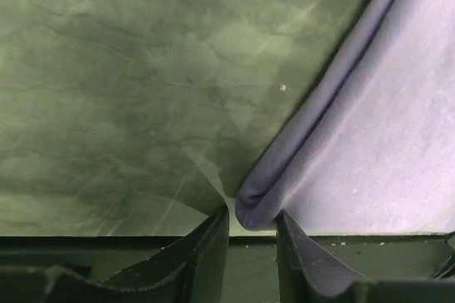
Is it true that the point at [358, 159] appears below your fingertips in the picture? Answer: no
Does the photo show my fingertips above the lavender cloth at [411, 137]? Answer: no
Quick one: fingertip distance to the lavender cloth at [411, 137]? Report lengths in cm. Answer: about 8.8 cm
